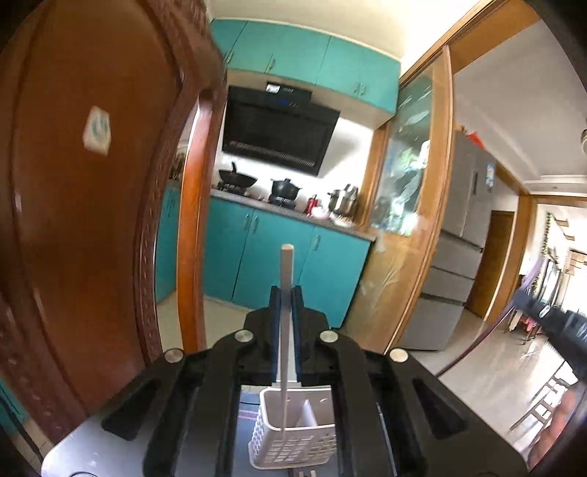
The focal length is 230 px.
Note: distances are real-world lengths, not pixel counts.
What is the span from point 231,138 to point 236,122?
16.4cm

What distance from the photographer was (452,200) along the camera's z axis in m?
1.30

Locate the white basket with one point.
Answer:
[294,437]

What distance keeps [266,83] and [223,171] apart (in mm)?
849

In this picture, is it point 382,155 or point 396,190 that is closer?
point 396,190

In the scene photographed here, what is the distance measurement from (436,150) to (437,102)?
0.34 m

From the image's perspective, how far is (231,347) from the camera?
0.08 metres

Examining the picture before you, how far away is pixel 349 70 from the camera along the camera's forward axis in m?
1.40

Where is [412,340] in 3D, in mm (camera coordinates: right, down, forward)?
(1019, 819, 1442)

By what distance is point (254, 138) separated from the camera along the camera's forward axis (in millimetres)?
1747

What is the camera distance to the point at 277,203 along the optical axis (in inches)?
65.42

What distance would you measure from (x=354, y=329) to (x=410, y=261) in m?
0.66

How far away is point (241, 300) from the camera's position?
1.56 metres

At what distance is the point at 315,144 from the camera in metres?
1.71

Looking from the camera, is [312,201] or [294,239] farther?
[312,201]

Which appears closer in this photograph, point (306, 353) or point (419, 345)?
point (306, 353)

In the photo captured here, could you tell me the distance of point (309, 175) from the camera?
6.316 feet

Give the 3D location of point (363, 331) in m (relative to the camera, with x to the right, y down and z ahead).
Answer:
(0.497, 0.586, 1.258)

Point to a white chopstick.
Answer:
(286,272)
